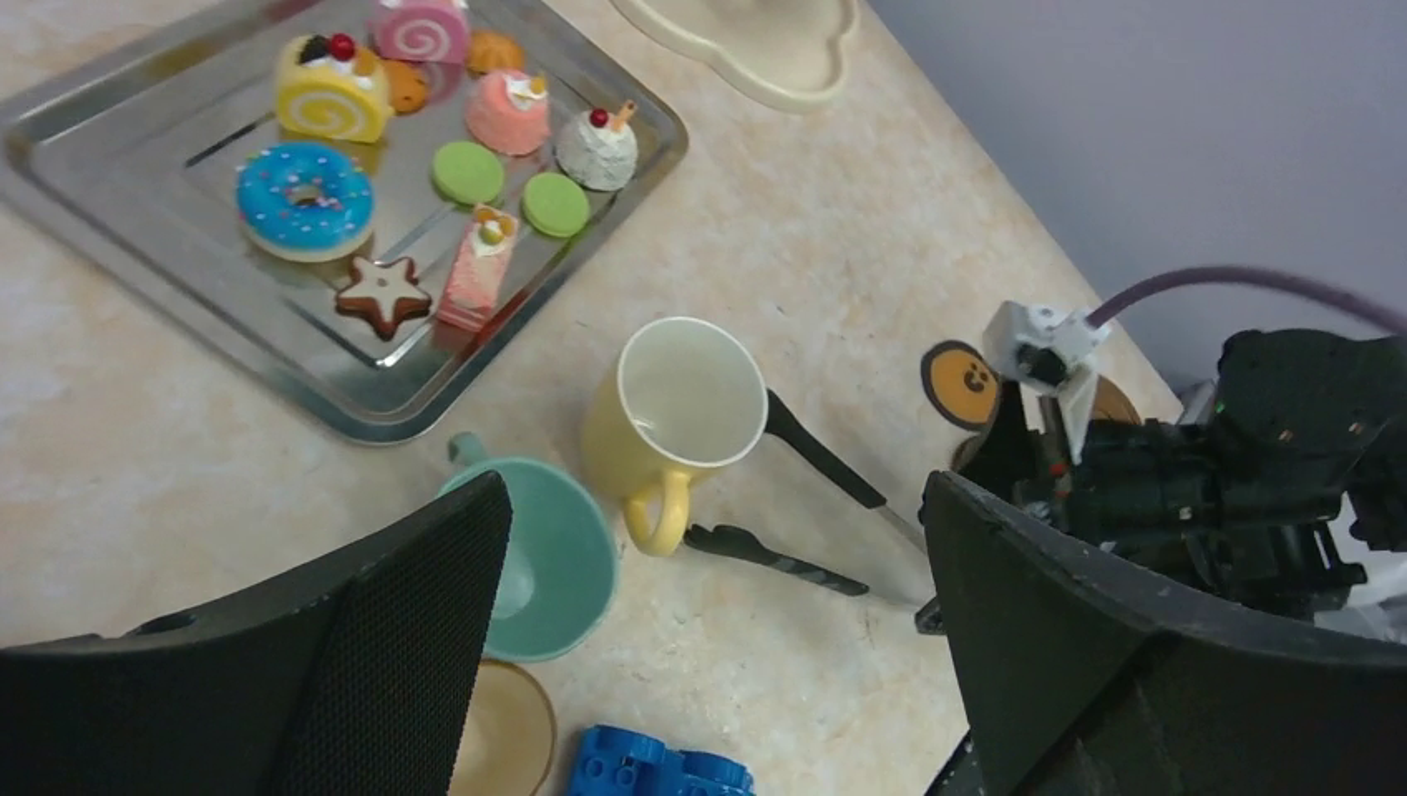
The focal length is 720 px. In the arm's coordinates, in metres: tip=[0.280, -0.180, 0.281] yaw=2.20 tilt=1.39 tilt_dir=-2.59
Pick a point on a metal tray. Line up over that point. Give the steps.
Metal tray: at (133, 133)
Spot straight below the gripper: (528, 648)
Offset right in the image ≈ -0.238 m
Offset up in the image ≈ 0.252 m
Image right, in the arm's axes = (cos(yaw), sin(yaw)) = (cos(2.20), sin(2.20)) = (-0.589, 0.808)
Image up, in the arm's axes = (-sin(yaw), cos(yaw)) = (-0.808, -0.589)
Move = offset right × image right + offset up × image up = -0.238 × (-0.589, 0.808) + 0.252 × (-0.808, -0.589) = (-0.063, -0.341) m
Target = tip + move = (0.280, -0.180) + (-0.063, -0.341) = (0.217, -0.521) m
Length of the move = √((-0.063)² + (-0.341)²) = 0.347 m
Lined up already (within 0.02 m)? 0.347 ≥ 0.02, so no
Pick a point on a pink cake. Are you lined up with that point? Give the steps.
Pink cake: at (505, 115)
Spot straight below the gripper: (528, 648)
Offset right in the image ≈ -0.056 m
Offset up in the image ≈ 0.330 m
Image right, in the arm's axes = (cos(yaw), sin(yaw)) = (cos(2.20), sin(2.20)) = (-0.589, 0.808)
Image up, in the arm's axes = (-sin(yaw), cos(yaw)) = (-0.808, -0.589)
Move = offset right × image right + offset up × image up = -0.056 × (-0.589, 0.808) + 0.330 × (-0.808, -0.589) = (-0.234, -0.240) m
Target = tip + move = (0.280, -0.180) + (-0.234, -0.240) = (0.046, -0.420) m
Length of the move = √((-0.234)² + (-0.240)²) = 0.335 m
Lined up (within 0.02 m)? 0.335 ≥ 0.02, so no
